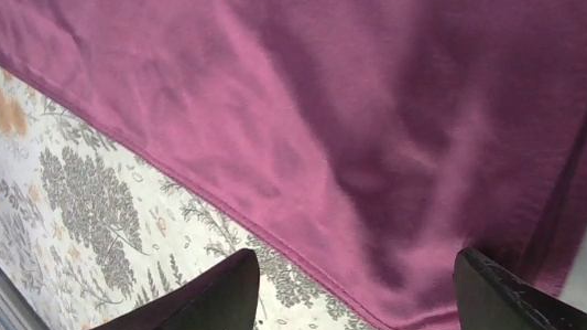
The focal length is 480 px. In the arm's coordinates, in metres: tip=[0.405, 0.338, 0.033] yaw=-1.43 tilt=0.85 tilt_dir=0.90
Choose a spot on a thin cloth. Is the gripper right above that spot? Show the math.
Thin cloth: pixel (365, 81)
Spot straight below the gripper: (399, 235)
Offset right in the image ≈ -0.015 m
Offset up in the image ≈ 0.052 m
Image right, in the arm's axes = (cos(yaw), sin(yaw)) = (cos(-1.43), sin(-1.43)) = (0.140, -0.990)
Image up, in the arm's axes = (-sin(yaw), cos(yaw)) = (0.990, 0.140)
Move = offset right × image right + offset up × image up = -0.015 × (0.140, -0.990) + 0.052 × (0.990, 0.140) = (0.049, 0.022) m
New position = tip + move = (0.405, 0.338) + (0.049, 0.022) = (0.454, 0.360) m
Distance to move = √(0.049² + 0.022²) = 0.054 m
Lined up (within 0.02 m)? 0.054 ≥ 0.02, so no
